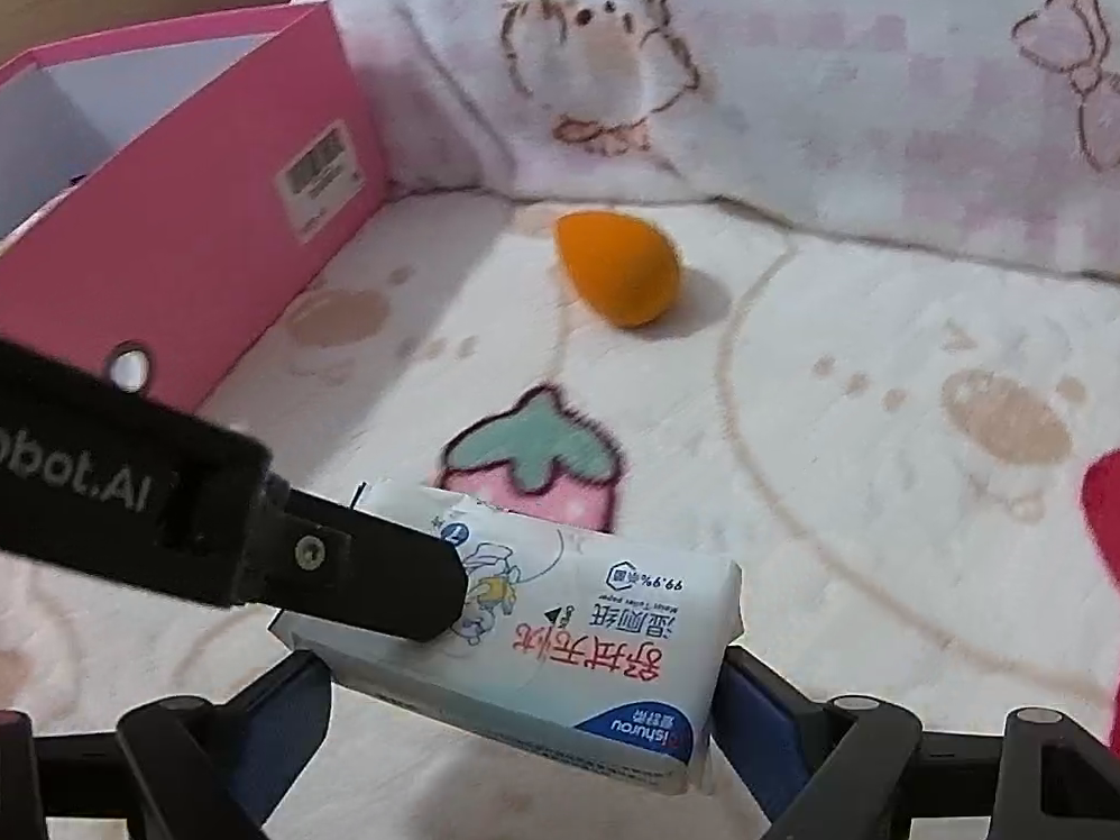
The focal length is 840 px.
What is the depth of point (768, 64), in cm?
29.5
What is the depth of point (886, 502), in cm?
23.5
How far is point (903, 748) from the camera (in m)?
0.083
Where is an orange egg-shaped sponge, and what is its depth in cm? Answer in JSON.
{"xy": [620, 262], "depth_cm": 29.0}
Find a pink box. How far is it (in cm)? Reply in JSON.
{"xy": [165, 181], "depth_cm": 27.9}
